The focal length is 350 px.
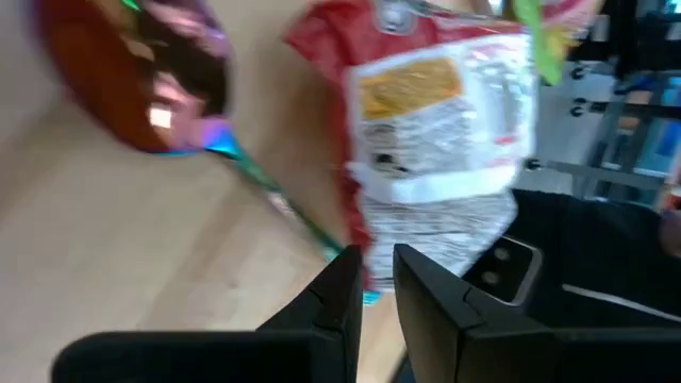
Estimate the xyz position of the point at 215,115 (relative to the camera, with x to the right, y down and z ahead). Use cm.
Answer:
(-3.1, -2.0, 8.4)

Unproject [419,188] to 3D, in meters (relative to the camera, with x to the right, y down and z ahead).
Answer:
(0.024, -0.002, 0.109)

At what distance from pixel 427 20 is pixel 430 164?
0.04 metres

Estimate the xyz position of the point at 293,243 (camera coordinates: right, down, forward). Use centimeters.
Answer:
(-1.9, 1.8, 13.0)

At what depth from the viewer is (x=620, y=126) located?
3.40 metres

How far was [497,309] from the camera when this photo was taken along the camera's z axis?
0.07 meters

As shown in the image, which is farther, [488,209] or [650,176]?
[650,176]

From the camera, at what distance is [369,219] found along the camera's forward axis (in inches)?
4.41

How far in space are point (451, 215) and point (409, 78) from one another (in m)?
0.05

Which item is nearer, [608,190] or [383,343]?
[383,343]

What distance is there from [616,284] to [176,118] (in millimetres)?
694

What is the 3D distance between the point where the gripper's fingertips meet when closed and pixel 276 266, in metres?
0.04

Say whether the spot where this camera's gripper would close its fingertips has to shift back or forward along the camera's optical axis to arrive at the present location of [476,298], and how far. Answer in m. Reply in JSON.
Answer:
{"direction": "back", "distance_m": 0.041}

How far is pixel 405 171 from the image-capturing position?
4.17 inches

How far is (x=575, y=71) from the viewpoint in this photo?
341.4 centimetres

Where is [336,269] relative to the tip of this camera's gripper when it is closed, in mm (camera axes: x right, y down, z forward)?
(-12, -1, -24)

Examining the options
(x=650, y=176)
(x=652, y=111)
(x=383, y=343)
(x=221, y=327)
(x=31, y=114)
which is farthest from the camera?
(x=652, y=111)

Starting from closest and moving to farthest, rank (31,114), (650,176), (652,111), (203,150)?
1. (31,114)
2. (203,150)
3. (650,176)
4. (652,111)

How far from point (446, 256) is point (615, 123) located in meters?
4.31

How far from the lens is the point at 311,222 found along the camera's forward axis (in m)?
0.13

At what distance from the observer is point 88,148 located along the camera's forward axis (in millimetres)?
77

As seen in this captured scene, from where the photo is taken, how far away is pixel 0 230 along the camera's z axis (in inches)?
2.74

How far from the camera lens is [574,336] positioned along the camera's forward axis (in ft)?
0.11

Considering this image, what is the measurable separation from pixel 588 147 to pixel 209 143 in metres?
4.13

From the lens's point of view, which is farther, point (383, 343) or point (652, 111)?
point (652, 111)

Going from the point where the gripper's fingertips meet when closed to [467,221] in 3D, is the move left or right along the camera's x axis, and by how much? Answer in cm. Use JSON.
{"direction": "right", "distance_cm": 3.6}

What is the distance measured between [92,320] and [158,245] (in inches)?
0.92
